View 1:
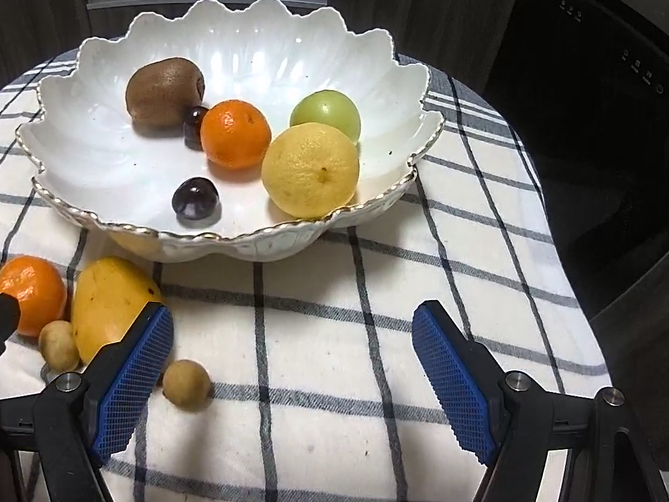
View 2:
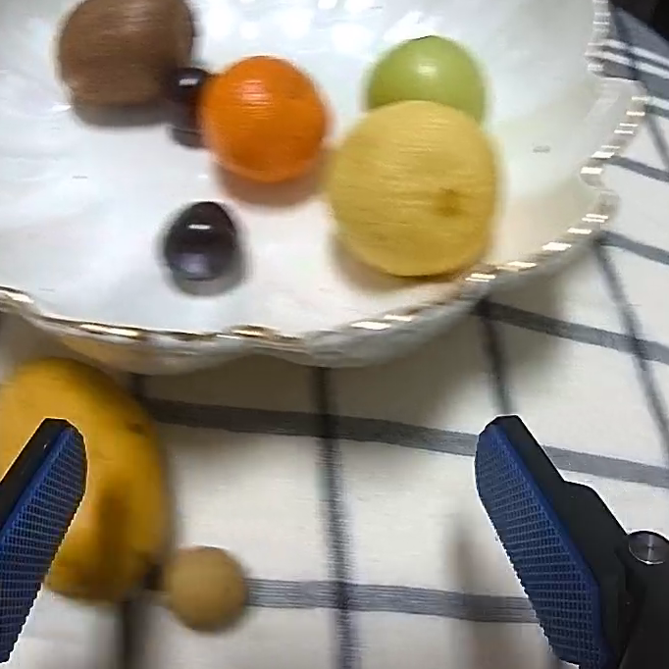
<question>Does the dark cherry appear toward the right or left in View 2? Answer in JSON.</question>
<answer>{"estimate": "left"}</answer>
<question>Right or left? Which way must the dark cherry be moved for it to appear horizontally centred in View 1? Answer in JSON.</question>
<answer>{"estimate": "right"}</answer>
